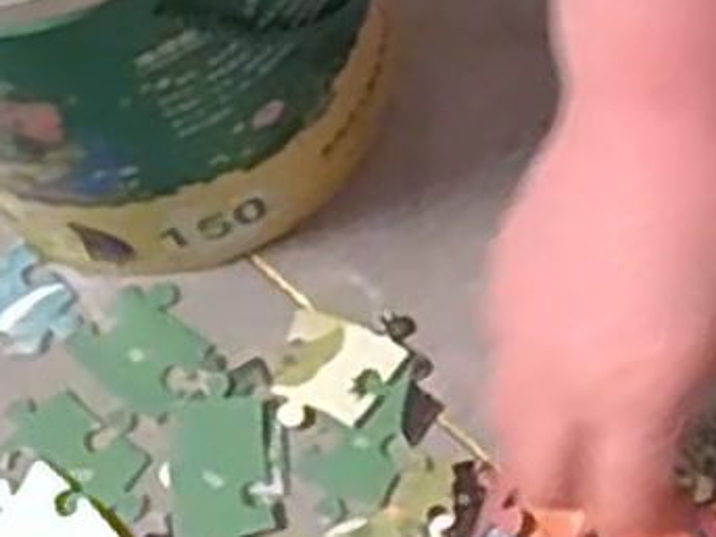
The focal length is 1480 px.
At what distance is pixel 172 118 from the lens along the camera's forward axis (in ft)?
1.476

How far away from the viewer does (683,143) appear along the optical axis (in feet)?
1.208

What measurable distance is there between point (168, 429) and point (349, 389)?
6.4 cm

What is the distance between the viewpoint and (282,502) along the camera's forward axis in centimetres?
51.6

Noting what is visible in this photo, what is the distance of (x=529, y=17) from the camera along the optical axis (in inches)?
22.71

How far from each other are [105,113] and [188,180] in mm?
61

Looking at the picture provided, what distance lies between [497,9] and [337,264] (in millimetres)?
125

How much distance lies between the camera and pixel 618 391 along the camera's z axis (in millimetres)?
388

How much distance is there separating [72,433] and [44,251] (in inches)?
2.74

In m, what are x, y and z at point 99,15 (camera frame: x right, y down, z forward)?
(-0.068, -0.067, 0.396)

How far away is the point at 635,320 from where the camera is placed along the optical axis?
0.383 m

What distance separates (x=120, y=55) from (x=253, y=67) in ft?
0.176

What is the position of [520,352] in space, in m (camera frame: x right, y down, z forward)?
(0.045, 0.023, 0.412)

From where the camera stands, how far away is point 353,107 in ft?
1.749

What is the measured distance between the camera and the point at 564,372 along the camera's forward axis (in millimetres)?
398

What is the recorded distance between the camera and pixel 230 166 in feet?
1.620

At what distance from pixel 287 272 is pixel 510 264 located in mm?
150

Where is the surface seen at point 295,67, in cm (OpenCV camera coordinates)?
(-2.0, -6.4, 47.2)
